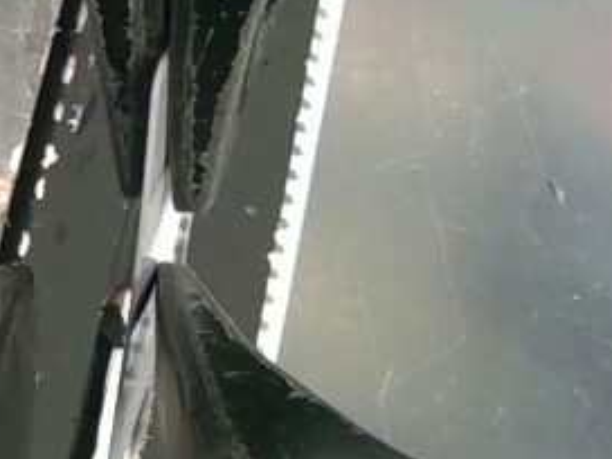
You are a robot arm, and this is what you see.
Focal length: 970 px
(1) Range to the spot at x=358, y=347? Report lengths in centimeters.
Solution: 44.7 cm.
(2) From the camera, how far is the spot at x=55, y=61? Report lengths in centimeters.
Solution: 34.4 cm.
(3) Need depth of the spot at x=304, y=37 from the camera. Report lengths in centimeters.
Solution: 43.0 cm.
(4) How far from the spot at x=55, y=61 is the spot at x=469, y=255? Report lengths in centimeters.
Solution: 24.4 cm.
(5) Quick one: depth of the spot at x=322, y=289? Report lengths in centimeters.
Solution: 43.2 cm.
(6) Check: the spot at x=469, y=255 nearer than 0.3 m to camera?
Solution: No.
